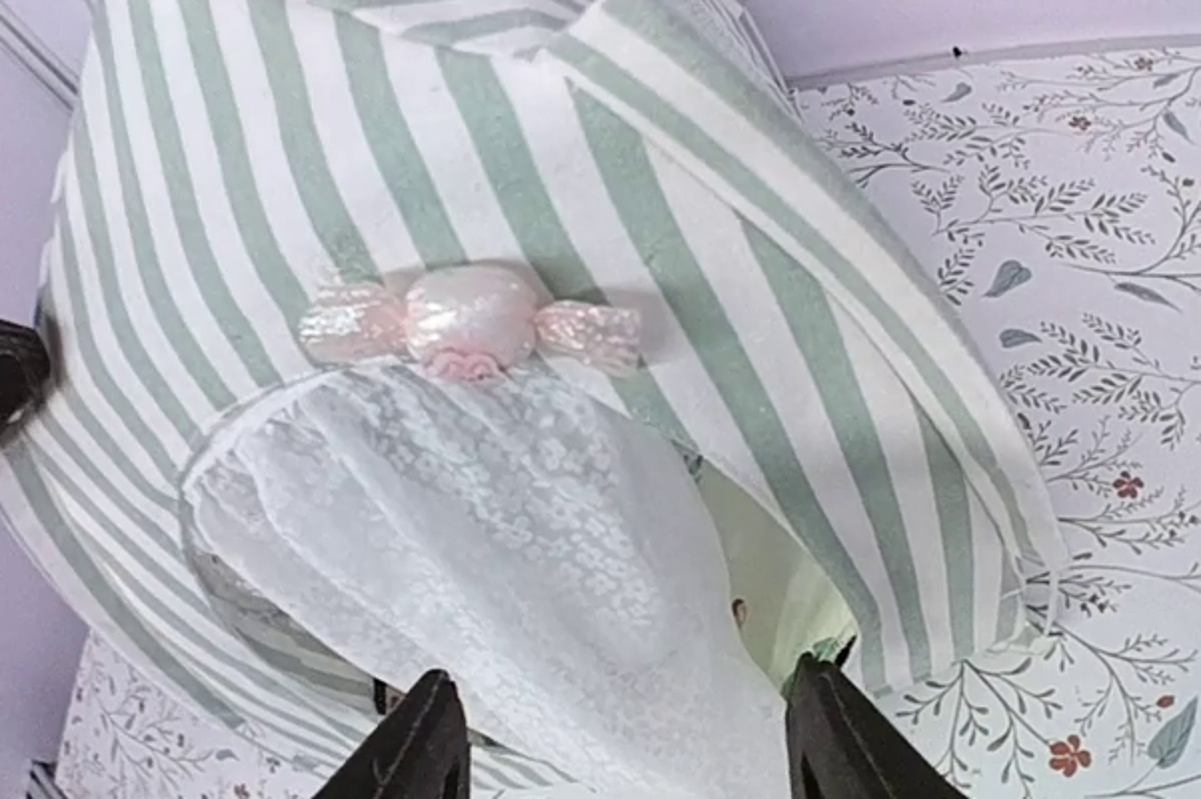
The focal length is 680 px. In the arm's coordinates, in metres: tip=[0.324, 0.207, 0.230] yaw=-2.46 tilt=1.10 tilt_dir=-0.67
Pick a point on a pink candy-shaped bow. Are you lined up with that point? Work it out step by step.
Pink candy-shaped bow: at (468, 316)
Spot straight below the gripper: (834, 734)
Gap right in the picture ≈ -0.009 m
Gap up in the picture ≈ 0.050 m
Picture right, in the arm's axes = (cos(yaw), sin(yaw)) = (cos(-2.46), sin(-2.46)) = (-0.777, -0.630)
Picture up, in the arm's axes = (-sin(yaw), cos(yaw)) = (0.630, -0.777)
Move = gap right × picture right + gap up × picture up = -0.009 × (-0.777, -0.630) + 0.050 × (0.630, -0.777) = (0.038, -0.033) m
Goal = tip + move = (0.324, 0.207) + (0.038, -0.033) = (0.362, 0.174) m
Length of the move = √(0.038² + (-0.033)²) = 0.050 m
Lined up (within 0.02 m)? 0.050 ≥ 0.02, so no
